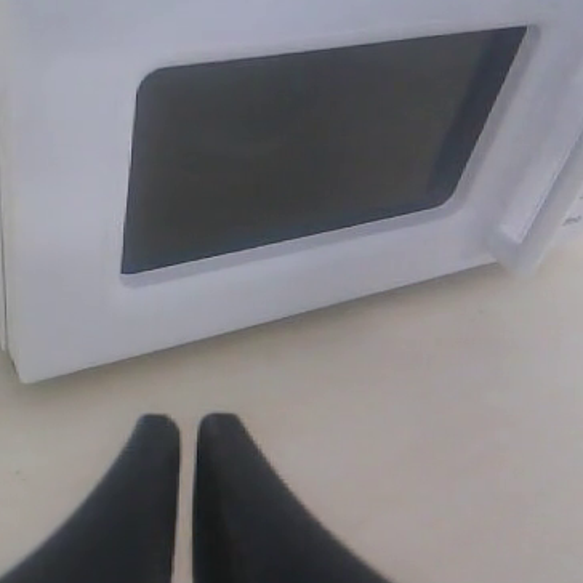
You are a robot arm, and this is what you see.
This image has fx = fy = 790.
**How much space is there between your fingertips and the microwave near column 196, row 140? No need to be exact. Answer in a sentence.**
The gap from the gripper tips to the microwave near column 196, row 140 is around 0.26 m.

